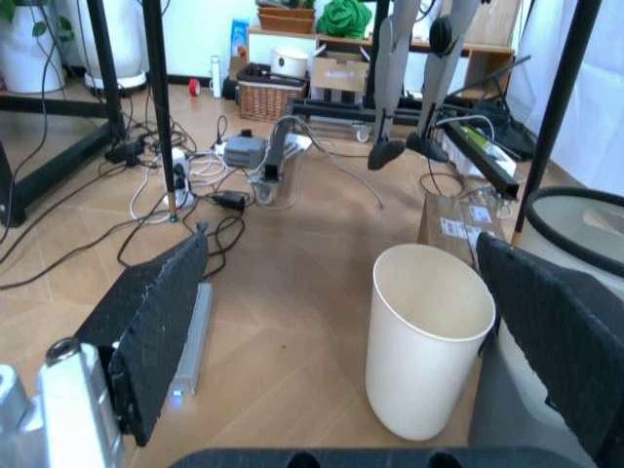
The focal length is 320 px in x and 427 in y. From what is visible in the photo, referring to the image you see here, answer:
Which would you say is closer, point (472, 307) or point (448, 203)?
point (472, 307)

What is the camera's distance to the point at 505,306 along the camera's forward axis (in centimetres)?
10.5

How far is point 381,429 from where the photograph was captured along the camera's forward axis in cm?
68.3

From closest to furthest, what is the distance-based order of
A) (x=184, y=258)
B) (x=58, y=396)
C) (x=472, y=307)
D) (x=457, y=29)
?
(x=58, y=396) → (x=184, y=258) → (x=472, y=307) → (x=457, y=29)

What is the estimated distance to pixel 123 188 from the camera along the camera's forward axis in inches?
53.52

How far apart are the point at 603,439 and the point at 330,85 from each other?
2074mm

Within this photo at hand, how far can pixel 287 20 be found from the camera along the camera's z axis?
2169 millimetres

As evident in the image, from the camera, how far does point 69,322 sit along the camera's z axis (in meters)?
0.834

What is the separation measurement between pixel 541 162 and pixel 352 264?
0.655 meters

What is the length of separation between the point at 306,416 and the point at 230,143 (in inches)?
45.72

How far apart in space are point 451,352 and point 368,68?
1.727 m

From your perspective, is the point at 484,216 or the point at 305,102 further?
the point at 305,102

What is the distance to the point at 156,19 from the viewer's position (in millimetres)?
881

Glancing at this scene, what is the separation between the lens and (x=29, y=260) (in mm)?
992

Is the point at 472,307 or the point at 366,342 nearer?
the point at 472,307

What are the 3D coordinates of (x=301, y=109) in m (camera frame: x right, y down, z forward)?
(-0.048, -0.562, 1.877)

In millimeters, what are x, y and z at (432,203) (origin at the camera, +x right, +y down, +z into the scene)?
(378, -75, 972)

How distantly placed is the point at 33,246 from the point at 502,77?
2655 millimetres

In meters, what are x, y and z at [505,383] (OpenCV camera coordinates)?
(0.322, 0.183, 0.514)

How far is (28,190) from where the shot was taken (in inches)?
45.50

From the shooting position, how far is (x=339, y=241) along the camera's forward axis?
1188 millimetres

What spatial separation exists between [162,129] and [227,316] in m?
0.516

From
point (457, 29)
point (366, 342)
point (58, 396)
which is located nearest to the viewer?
point (58, 396)
